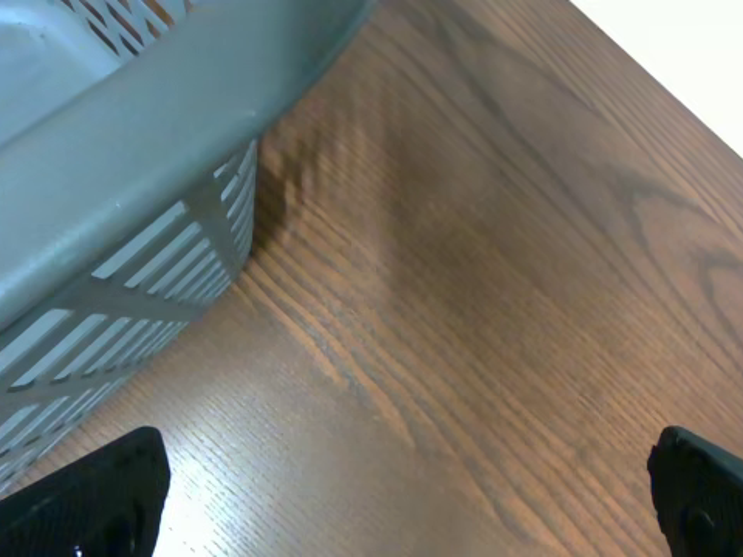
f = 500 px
Side of the grey slatted plastic basket at (x=82, y=146) with respect to the end effector: left or right?
Answer: left
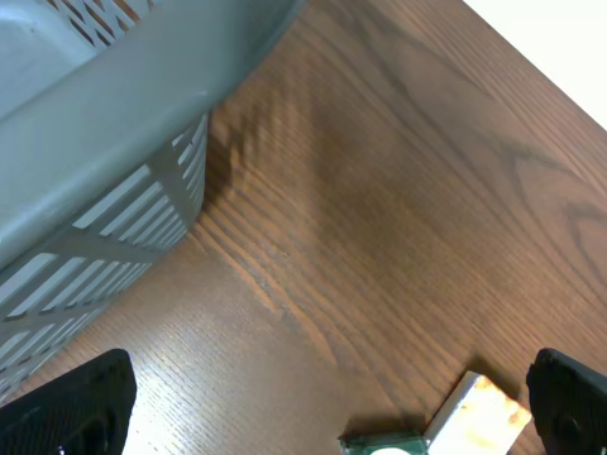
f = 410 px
Side of the grey slotted basket at (x=5, y=311) with respect to the end effector: left or right?
Answer: left
